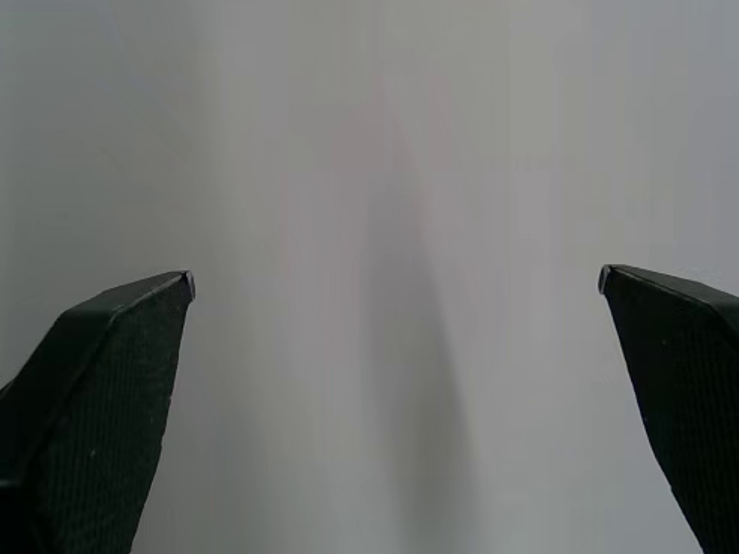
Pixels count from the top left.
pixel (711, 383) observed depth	7.0 cm.
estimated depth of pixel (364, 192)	16.6 cm.
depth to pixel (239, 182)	15.9 cm.
